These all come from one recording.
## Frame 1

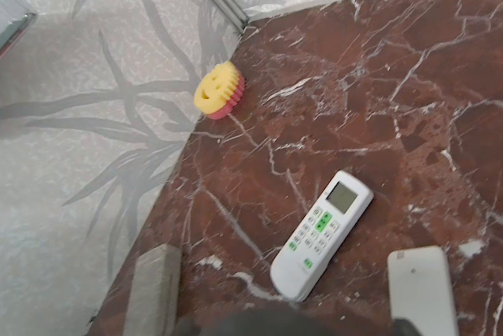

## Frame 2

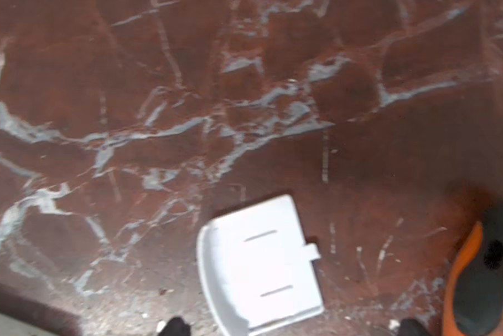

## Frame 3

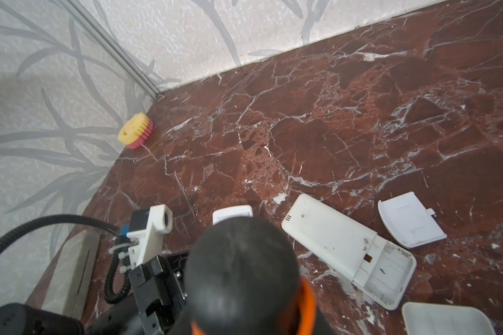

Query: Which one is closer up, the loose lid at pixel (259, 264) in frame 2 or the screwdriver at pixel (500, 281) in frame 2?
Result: Closer: the screwdriver
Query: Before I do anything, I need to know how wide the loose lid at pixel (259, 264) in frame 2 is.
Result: About 1.9 inches, judging by the image.
